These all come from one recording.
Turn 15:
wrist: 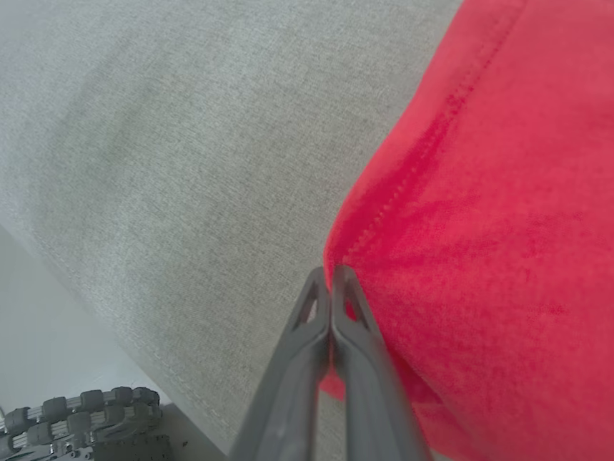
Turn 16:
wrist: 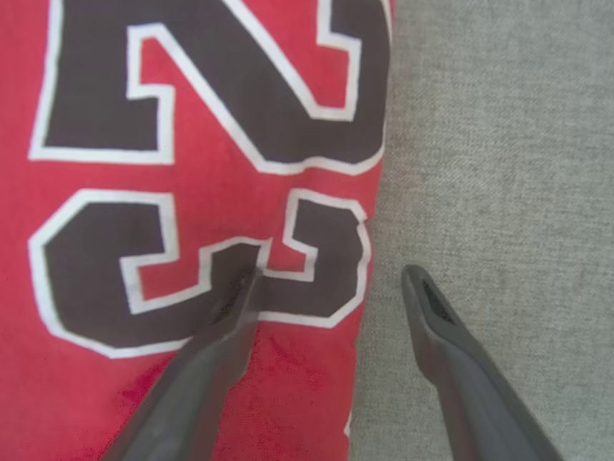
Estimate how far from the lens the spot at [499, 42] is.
~101 millimeters
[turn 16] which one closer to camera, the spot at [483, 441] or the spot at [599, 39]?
the spot at [483, 441]
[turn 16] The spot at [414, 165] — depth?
~104 millimeters
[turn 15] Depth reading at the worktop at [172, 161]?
~213 millimeters
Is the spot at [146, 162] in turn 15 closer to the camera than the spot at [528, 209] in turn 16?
no
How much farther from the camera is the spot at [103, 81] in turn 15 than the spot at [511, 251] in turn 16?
161 millimeters
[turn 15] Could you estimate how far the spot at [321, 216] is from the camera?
~168 millimeters
